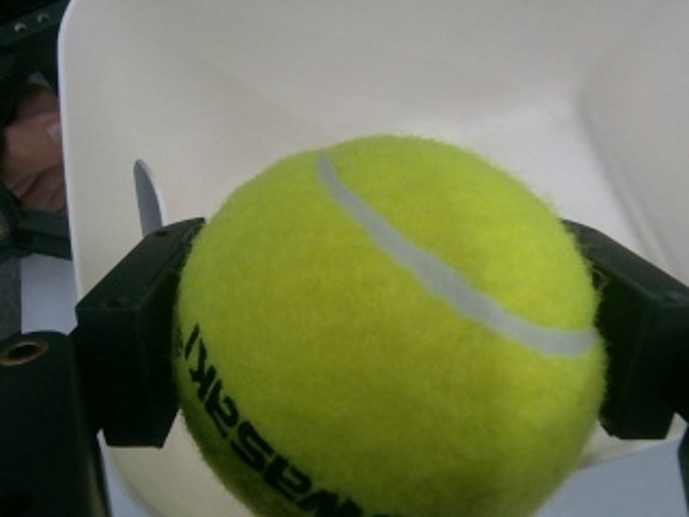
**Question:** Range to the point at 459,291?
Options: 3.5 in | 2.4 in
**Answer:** 2.4 in

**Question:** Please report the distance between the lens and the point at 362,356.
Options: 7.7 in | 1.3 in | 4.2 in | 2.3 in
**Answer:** 2.3 in

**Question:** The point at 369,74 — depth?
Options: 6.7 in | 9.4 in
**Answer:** 9.4 in

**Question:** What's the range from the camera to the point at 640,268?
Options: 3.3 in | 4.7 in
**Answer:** 3.3 in

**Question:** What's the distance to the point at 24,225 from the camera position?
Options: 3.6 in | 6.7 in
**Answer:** 6.7 in

